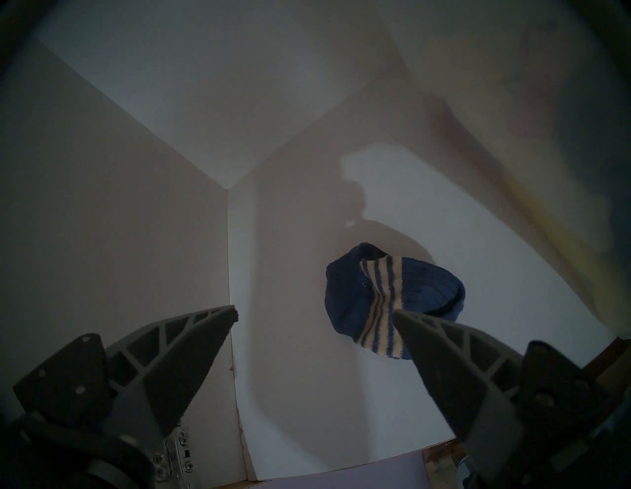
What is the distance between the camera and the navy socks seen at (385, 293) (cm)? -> 19.2 cm
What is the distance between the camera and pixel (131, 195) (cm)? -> 30.8 cm
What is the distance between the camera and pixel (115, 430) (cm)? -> 4.3 cm
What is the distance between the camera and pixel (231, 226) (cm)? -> 47.4 cm
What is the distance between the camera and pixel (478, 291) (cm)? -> 19.9 cm
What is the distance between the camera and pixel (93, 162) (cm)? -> 26.9 cm
